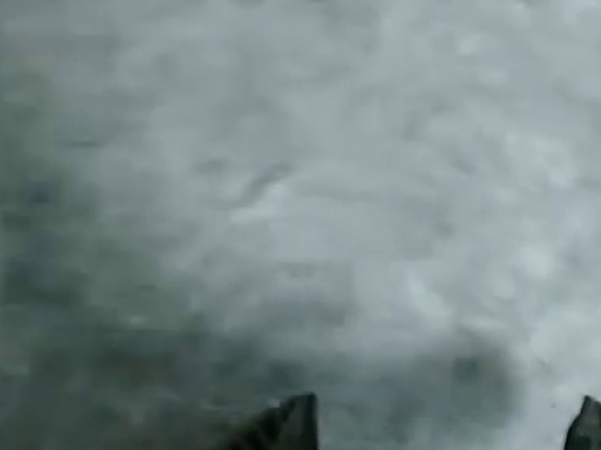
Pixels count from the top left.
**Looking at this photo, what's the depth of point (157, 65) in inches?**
5.9

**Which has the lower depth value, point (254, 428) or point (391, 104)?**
point (254, 428)

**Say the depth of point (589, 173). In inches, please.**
5.5

